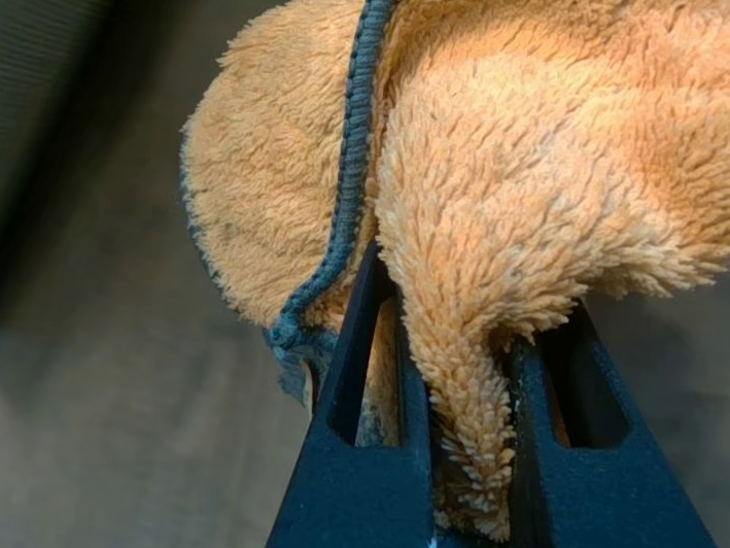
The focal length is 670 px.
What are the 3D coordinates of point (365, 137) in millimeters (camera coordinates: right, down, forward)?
(0, -20, 100)

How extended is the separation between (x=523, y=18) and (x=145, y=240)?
183mm

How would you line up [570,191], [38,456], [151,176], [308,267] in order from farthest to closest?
[38,456], [151,176], [308,267], [570,191]

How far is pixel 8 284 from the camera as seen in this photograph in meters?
0.296

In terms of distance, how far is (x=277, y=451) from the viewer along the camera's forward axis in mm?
215

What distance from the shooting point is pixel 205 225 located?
0.124 m

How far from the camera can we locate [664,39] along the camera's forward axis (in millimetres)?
86

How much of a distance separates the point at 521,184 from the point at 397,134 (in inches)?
0.79

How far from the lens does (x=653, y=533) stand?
70 millimetres

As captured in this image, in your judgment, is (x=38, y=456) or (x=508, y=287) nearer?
(x=508, y=287)

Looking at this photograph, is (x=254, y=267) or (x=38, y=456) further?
(x=38, y=456)

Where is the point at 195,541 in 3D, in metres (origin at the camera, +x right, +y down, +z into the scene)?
(-0.060, 0.095, 0.240)

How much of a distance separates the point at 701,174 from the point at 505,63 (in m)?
0.031

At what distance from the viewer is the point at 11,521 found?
0.322 m

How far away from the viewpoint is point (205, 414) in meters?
0.235

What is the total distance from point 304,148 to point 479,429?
5.3 centimetres

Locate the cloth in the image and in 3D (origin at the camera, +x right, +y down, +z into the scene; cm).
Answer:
(616, 98), at (3.4, -2.4, 8.9)

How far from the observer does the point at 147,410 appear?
0.832 feet
